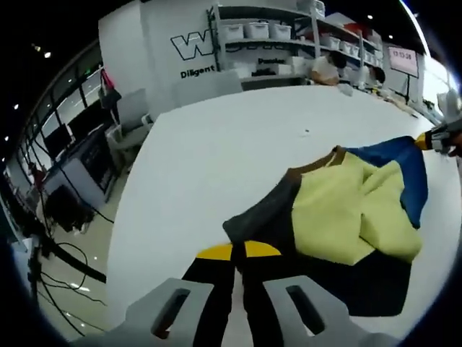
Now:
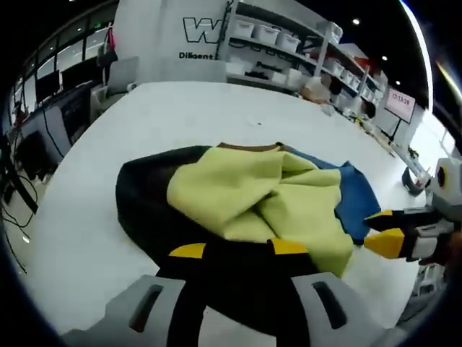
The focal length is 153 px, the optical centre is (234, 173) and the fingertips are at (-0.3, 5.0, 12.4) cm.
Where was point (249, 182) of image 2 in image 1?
[347, 207]
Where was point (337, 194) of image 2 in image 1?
[400, 184]
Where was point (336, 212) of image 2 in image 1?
[402, 203]
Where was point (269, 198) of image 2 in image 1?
[362, 215]
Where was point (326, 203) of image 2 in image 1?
[395, 199]
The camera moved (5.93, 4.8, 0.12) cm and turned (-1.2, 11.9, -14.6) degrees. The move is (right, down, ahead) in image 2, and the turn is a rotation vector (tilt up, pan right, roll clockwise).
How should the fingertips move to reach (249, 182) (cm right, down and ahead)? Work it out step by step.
In image 1: (347, 207)
Lens distortion: too large to triangulate
Depth by eye ≈ 15.1 cm
Right of the camera = (x − centre x) × depth / focal length = (249 − 234) × 15.1 / 153 = 1.5 cm
Down from the camera = (y − centre y) × depth / focal length = (182 − 173) × 15.1 / 153 = 0.9 cm
From the fingertips = (right, down, depth) − fingertips = (1.5, 0.9, 15.1) − (-0.3, 5.0, 12.4) = (1.8, -4.1, 2.7) cm
Is that point where the fingertips would close? no
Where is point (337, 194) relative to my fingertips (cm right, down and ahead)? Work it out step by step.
In image 1: (400, 184)
Lens distortion: too large to triangulate
Depth by eye ≈ 19.6 cm
Right of the camera ≈ 15.9 cm
Down from the camera ≈ 3.2 cm
From the fingertips = (right, down, depth) − fingertips = (15.9, 3.2, 19.6) − (-0.3, 5.0, 12.4) = (16.2, -1.8, 7.2) cm
Is that point where the fingertips would close? no
